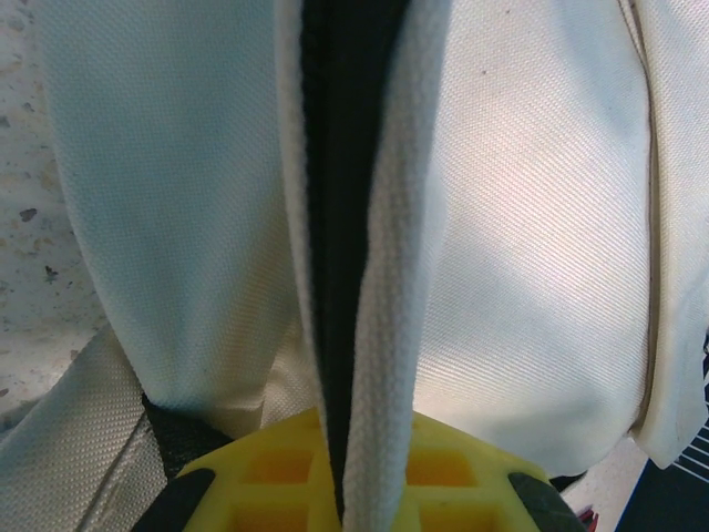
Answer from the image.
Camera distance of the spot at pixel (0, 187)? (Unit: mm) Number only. 97
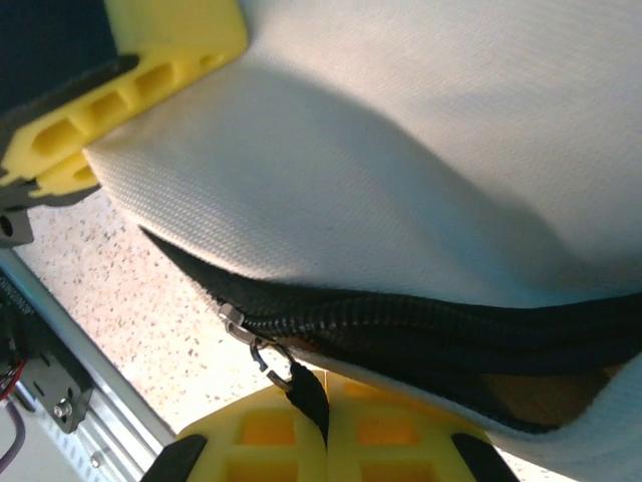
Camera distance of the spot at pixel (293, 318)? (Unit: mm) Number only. 70
